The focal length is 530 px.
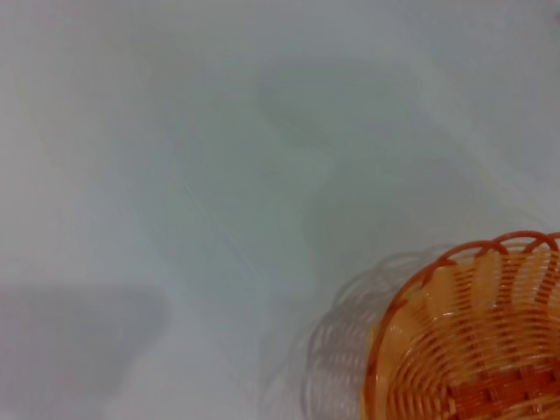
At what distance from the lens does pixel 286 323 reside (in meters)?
0.263

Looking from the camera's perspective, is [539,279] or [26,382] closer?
[26,382]

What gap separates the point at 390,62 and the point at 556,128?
120 millimetres

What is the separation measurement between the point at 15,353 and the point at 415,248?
204 millimetres

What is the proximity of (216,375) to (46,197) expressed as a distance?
0.117 meters

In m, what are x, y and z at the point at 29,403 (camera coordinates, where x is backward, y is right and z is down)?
(-0.224, -0.102, 0.080)

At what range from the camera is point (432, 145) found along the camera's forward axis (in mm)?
326

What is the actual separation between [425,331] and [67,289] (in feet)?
0.548

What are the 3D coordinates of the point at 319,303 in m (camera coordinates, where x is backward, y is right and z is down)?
(-0.271, 0.023, 0.046)

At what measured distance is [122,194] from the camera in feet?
0.872

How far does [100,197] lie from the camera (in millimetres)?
263

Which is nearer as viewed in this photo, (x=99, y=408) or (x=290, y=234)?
(x=99, y=408)

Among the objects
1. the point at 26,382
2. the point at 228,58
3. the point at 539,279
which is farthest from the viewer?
the point at 228,58

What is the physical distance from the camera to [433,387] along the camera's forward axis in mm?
245

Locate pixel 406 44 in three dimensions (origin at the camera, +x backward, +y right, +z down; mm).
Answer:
(-350, 86, -110)

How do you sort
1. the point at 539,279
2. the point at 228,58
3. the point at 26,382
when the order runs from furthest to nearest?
the point at 228,58 > the point at 539,279 > the point at 26,382

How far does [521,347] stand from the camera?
0.261 m

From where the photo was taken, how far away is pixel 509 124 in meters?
0.348

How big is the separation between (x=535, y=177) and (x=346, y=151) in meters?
0.125

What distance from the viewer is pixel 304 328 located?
26.4 cm

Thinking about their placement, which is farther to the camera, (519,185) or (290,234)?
(519,185)

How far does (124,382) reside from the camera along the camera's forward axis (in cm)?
23.6

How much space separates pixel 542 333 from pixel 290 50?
209mm
